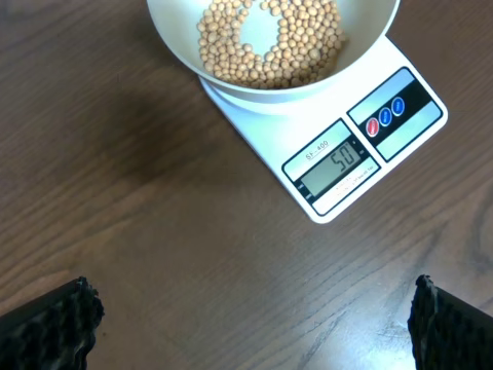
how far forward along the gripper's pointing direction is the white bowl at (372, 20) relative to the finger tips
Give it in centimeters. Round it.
19 cm.
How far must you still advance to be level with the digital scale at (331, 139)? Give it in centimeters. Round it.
20 cm.
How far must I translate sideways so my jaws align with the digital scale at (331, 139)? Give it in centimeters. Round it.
6 cm right.
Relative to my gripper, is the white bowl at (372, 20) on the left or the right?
Right.
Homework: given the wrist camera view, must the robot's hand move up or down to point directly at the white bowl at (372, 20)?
Up.
